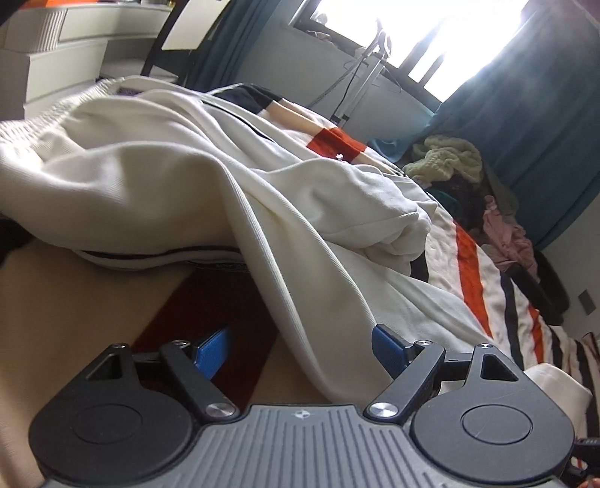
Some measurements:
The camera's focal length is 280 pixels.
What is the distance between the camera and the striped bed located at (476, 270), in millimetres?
About 613 mm.
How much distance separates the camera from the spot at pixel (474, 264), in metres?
Roughly 0.627 m.
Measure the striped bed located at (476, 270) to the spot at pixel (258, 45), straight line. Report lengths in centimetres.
They're about 173.3 cm apart.
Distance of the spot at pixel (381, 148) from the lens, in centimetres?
Somewhere near 142.7 cm.
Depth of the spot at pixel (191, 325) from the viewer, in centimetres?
That's 19.7 cm.
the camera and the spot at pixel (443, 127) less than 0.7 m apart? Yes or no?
No
